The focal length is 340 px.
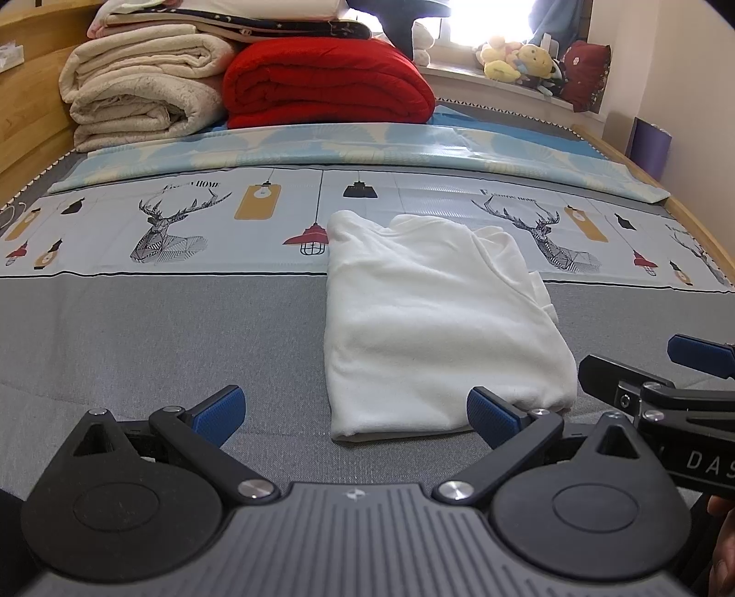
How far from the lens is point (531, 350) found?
284 millimetres

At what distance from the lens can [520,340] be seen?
28.9 centimetres

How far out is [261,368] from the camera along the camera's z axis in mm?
313

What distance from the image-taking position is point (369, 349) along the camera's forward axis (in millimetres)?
288

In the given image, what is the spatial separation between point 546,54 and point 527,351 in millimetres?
1596

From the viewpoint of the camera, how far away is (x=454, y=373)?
0.28 meters

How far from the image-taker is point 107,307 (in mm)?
351

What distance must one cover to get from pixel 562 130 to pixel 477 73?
46.6cm

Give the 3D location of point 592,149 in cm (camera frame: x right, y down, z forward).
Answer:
(96.2, -65.2, 105.6)

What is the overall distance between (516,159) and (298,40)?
663 millimetres

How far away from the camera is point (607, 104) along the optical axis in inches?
43.54

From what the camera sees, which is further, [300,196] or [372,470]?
[300,196]

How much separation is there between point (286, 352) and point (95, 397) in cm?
21.4

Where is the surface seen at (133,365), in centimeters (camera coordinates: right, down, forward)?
(-23.4, 6.0, 29.9)

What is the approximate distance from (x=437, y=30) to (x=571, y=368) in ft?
7.63

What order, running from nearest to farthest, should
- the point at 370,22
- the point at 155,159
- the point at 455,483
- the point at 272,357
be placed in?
the point at 455,483
the point at 272,357
the point at 155,159
the point at 370,22

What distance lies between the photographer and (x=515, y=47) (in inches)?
44.29

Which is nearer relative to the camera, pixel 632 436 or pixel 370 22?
pixel 632 436

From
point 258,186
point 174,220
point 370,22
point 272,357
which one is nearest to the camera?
point 272,357

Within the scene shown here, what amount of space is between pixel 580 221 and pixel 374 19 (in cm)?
86.4

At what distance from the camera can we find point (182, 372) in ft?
0.99

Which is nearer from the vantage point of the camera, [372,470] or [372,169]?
[372,470]

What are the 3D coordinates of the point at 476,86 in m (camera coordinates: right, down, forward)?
(0.499, -0.943, 1.173)
